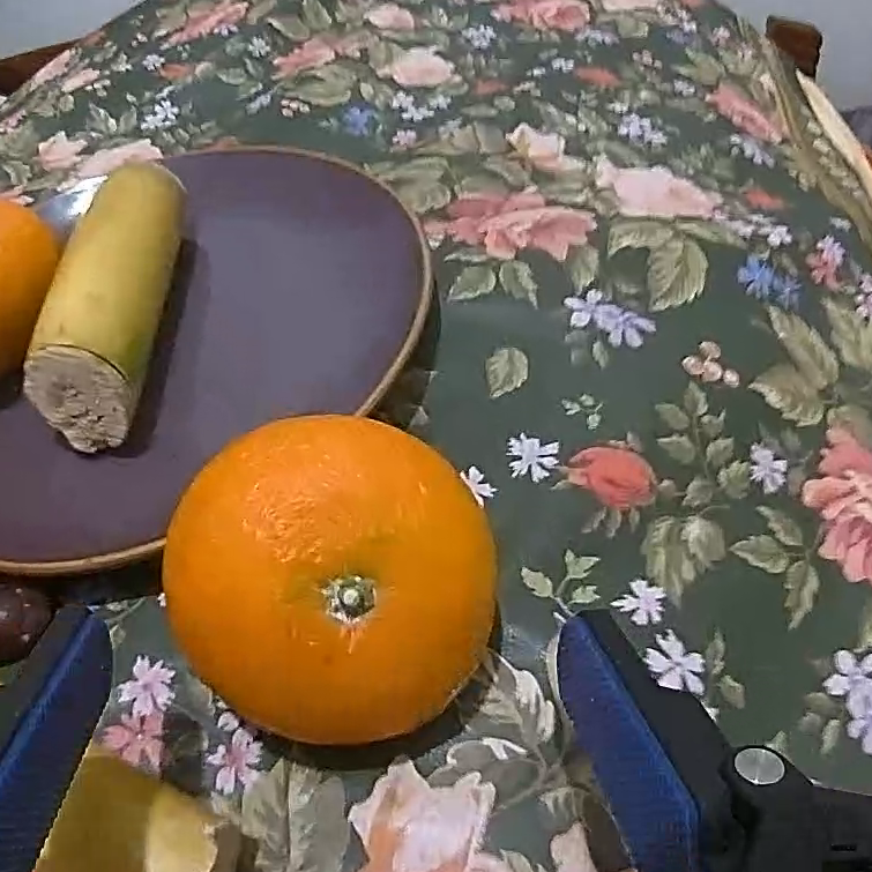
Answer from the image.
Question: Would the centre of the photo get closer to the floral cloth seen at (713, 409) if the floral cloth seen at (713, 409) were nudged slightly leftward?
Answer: yes

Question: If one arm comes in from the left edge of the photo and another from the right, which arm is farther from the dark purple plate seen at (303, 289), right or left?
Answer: right

